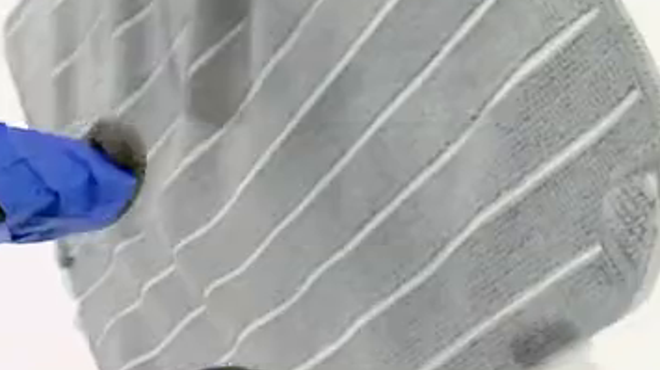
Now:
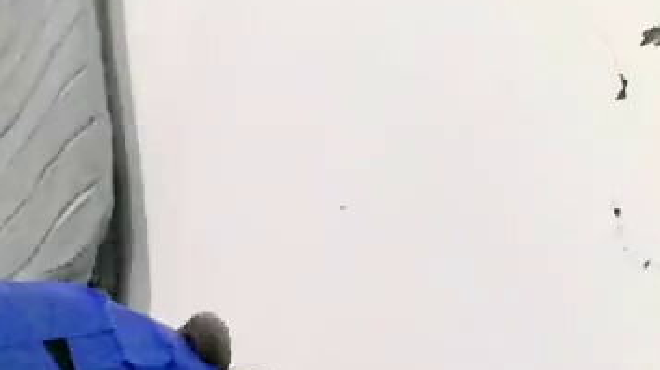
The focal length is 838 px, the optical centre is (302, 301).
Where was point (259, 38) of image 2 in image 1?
out of view
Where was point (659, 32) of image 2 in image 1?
out of view
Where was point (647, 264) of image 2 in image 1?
out of view
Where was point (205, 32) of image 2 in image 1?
out of view
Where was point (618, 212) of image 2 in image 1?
out of view
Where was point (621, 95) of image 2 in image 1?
out of view
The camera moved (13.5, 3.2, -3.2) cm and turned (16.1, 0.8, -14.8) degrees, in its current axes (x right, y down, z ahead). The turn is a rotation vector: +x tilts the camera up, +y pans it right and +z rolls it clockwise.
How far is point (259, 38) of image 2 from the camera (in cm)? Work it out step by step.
Same point in image 1: out of view, so can't triangulate
Estimated depth ≈ 24.5 cm
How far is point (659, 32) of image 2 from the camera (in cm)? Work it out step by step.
Same point in image 1: out of view, so can't triangulate
Estimated depth ≈ 14.6 cm
